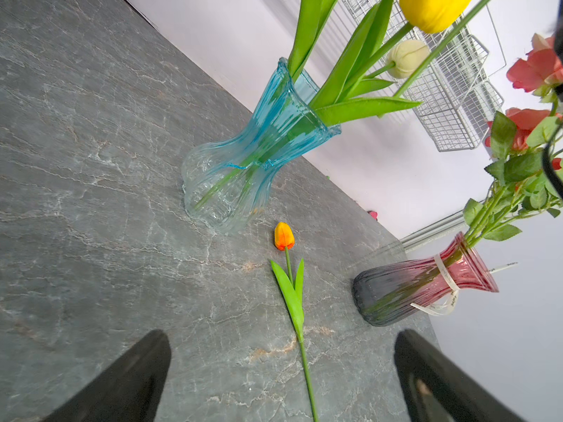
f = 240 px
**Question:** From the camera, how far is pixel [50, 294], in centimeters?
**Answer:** Approx. 18.1 centimeters.

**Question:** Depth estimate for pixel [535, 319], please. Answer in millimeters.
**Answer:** Approx. 599 millimeters.

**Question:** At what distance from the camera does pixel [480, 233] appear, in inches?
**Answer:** Approx. 15.6 inches.

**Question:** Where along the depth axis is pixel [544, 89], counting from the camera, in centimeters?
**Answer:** Approx. 27.5 centimeters.

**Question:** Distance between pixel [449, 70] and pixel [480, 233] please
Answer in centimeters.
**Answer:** Approx. 34.0 centimeters.

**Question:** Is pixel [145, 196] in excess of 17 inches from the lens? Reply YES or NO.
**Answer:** NO.

